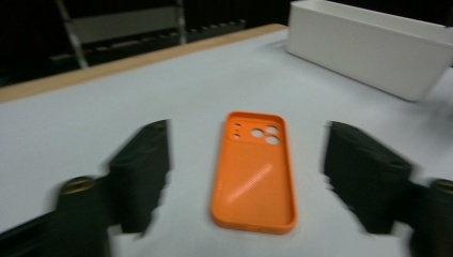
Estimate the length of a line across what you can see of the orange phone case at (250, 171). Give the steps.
True span ≈ 7.7 cm
Edges: (217, 168), (292, 176)
Span in pixels = √((292 − 217)² + (176 − 168)²) = 75 px
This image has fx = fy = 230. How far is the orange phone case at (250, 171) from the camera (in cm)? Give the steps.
Depth = focal length × true span / span in pixels = 230 × 7.7 / 75 = 23.6 cm
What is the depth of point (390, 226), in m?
0.071
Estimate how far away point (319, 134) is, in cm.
29.8
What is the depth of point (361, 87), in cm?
39.8
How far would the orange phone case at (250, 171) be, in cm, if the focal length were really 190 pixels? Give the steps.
Depth = focal length × true span / span in pixels = 190 × 7.7 / 75 = 19.5 cm
